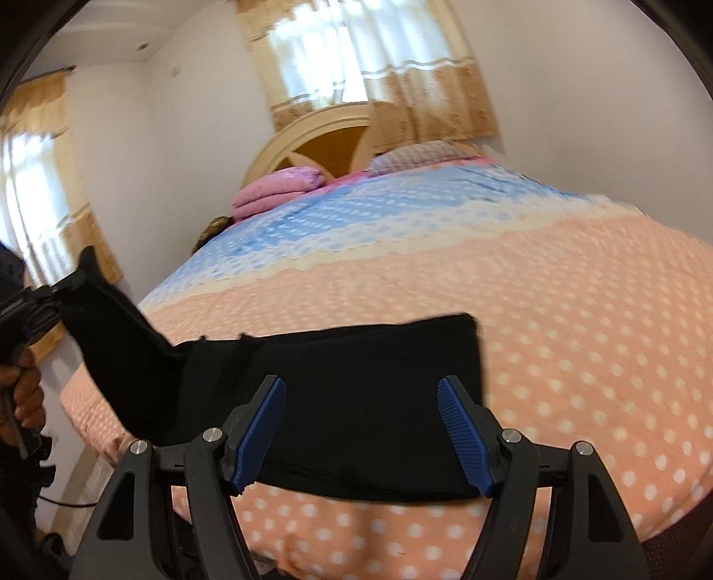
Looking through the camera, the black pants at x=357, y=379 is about 19.3 centimetres away.
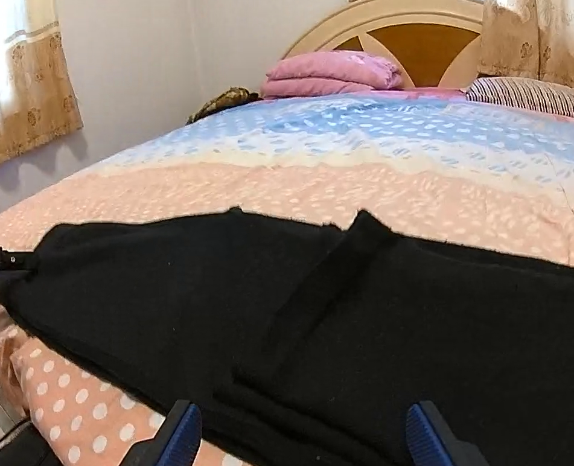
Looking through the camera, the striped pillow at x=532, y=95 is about 119.5 centimetres away.
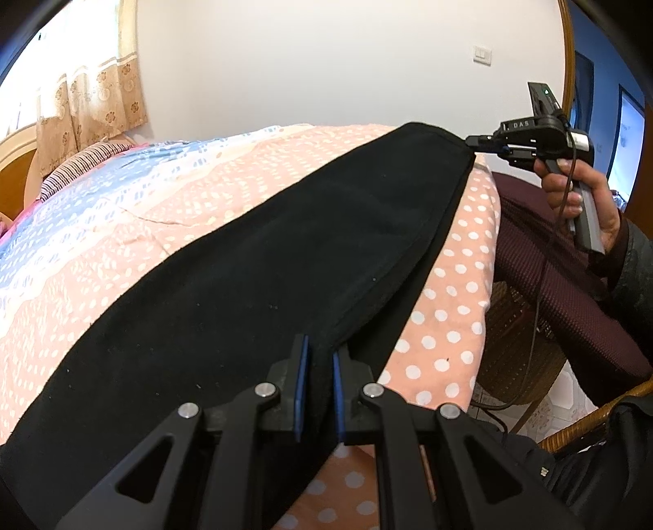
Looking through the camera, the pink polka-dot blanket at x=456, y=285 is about 16.4 centimetres away.
